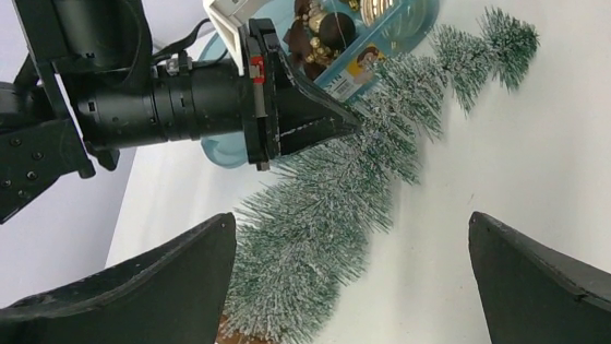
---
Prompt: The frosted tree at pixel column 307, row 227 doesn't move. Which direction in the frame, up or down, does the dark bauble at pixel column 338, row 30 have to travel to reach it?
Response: down

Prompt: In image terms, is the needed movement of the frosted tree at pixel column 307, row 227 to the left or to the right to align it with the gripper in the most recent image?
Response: right

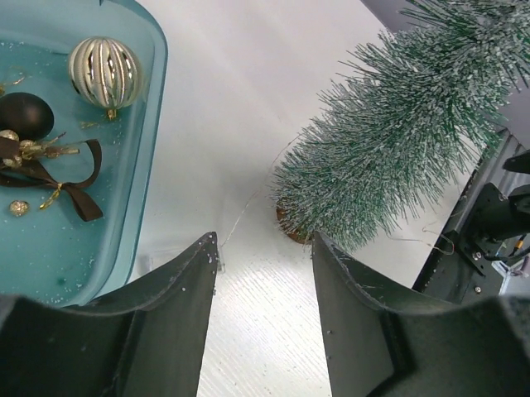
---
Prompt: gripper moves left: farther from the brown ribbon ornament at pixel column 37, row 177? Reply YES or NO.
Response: NO

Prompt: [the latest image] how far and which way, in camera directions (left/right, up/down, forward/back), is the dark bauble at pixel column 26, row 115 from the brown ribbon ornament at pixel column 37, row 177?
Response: left by 0.7 centimeters; up by 5.9 centimeters; back by 0.5 centimeters

